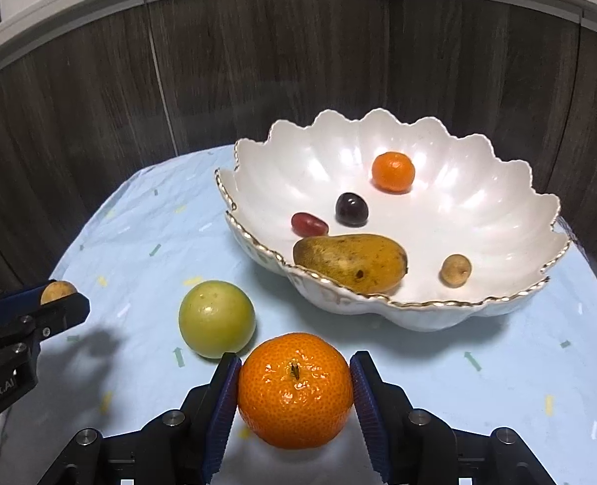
Which is more close to camera, point (x=476, y=64) or point (x=384, y=313)? point (x=384, y=313)
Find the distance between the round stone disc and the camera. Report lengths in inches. round stone disc not visible
Point to the white shell bowl. (x=514, y=216)
So how far away from us is point (x=220, y=307) in this picture (inches)? 6.3
Can you see a big orange? yes
